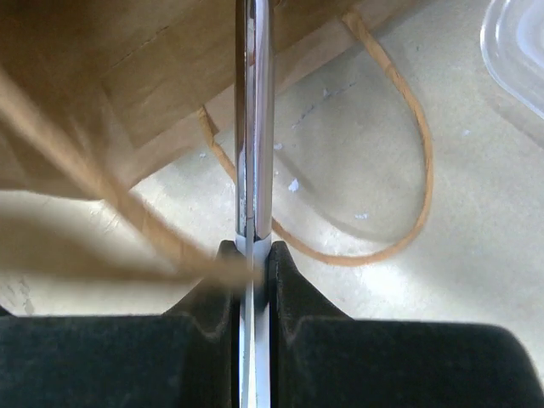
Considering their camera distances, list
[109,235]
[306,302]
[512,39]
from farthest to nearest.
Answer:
[109,235]
[512,39]
[306,302]

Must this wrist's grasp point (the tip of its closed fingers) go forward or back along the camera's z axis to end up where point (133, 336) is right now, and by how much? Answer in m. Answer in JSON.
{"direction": "back", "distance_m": 0.116}

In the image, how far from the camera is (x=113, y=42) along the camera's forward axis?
19.3cm

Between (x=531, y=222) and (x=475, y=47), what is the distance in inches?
3.11

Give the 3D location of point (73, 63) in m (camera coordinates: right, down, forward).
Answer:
(-0.109, -0.077, 0.196)

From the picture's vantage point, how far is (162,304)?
0.24 m

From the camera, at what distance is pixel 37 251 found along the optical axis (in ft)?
0.86

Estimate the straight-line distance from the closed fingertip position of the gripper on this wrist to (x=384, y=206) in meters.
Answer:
0.07

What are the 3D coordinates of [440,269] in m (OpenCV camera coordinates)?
(0.082, 0.032, 0.180)

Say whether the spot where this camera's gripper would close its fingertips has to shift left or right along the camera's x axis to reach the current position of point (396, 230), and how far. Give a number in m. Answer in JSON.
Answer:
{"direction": "right", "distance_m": 0.067}

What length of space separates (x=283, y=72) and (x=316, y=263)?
0.325 feet

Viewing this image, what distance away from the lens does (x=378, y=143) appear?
0.17 m

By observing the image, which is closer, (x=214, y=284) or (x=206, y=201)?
(x=214, y=284)

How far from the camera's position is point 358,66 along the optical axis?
0.17 metres

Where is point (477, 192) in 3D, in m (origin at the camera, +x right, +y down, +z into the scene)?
(0.092, -0.005, 0.166)

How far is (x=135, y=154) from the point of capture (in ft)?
0.67

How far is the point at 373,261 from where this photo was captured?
0.19 meters

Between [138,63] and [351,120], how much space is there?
0.378ft

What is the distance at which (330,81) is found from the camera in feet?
0.56

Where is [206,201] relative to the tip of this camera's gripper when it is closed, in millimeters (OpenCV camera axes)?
(-31, -19, 59)

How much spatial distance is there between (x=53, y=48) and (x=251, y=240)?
16.6 centimetres

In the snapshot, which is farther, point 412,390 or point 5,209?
point 5,209

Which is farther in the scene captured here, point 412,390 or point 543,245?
point 543,245

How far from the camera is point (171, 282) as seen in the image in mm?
232

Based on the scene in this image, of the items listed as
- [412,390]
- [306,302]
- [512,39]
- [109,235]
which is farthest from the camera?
[109,235]

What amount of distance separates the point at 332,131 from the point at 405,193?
4.5 centimetres

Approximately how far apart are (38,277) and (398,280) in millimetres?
254
